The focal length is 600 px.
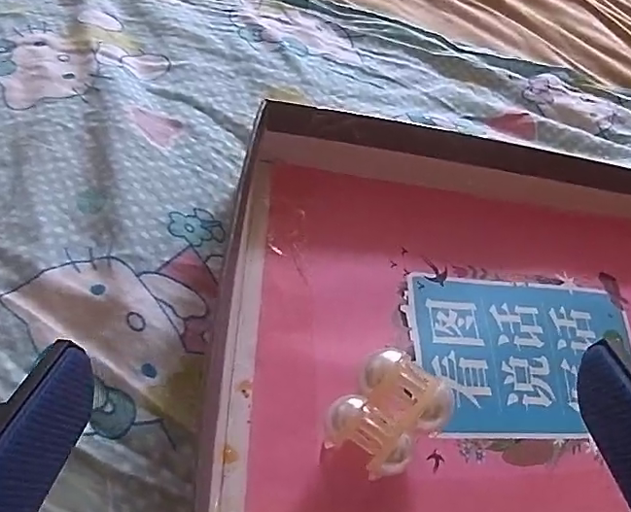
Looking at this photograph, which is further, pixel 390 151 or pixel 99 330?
pixel 390 151

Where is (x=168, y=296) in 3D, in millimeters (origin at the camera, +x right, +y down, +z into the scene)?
(-61, 18, 246)

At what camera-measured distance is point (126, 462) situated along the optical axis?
0.658ft

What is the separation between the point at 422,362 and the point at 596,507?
0.102 meters

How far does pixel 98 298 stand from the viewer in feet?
0.765

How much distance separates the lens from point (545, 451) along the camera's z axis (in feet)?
0.769

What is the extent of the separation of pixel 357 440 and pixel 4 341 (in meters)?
0.140

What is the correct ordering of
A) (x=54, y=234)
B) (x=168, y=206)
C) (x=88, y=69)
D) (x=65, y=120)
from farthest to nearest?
(x=88, y=69) → (x=65, y=120) → (x=168, y=206) → (x=54, y=234)

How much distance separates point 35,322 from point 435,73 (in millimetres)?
325

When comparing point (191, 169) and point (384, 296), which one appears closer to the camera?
point (384, 296)

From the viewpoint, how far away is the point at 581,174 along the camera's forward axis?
1.054 ft

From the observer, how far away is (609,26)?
0.553 metres

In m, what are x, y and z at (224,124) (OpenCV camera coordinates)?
(-0.052, -0.073, 0.329)

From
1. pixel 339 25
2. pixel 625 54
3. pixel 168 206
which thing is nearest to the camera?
pixel 168 206

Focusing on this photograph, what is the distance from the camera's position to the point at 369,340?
0.840ft

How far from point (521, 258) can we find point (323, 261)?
10.9 centimetres

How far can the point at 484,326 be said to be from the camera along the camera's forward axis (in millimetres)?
270

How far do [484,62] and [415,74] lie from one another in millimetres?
74

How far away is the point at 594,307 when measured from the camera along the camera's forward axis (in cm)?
29.1

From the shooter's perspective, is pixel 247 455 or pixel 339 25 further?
pixel 339 25

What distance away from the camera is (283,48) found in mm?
384

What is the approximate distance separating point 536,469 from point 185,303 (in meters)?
0.163

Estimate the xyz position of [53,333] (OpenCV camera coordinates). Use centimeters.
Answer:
(-10.4, 3.3, 22.2)
